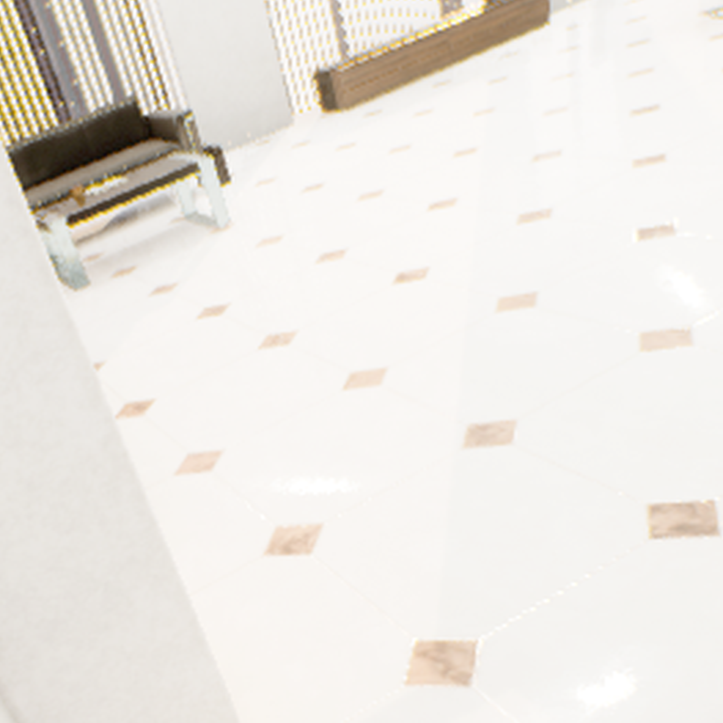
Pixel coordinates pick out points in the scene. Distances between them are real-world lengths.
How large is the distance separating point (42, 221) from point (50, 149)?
1650 millimetres

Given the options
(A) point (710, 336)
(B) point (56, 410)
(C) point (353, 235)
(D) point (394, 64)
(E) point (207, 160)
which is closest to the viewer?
(B) point (56, 410)

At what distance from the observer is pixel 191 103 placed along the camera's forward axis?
8.63m

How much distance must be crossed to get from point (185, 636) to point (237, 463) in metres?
1.56

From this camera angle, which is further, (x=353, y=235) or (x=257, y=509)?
(x=353, y=235)

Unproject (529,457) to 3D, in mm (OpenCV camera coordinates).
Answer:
(496, 314, 2785)

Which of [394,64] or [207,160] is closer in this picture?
[207,160]

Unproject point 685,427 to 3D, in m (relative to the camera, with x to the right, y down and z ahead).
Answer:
(0.92, 0.22, 2.75)

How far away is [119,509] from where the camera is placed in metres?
1.50

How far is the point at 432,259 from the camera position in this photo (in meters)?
4.64

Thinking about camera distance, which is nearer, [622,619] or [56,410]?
[56,410]

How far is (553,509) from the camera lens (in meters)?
2.51

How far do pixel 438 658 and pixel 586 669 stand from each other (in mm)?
332

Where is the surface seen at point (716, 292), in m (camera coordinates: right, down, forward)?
(1.24, -0.20, 3.54)

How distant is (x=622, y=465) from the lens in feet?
8.66

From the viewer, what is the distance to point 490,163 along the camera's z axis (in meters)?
5.96

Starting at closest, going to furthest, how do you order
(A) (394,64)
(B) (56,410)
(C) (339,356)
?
(B) (56,410) → (C) (339,356) → (A) (394,64)

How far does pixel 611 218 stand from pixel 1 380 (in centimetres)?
365

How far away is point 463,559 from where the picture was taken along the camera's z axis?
94.0 inches

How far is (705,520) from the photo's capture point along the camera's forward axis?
2335 mm

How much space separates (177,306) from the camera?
5.04m

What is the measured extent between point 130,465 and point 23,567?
0.85 ft

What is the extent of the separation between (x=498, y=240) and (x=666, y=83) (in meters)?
2.54
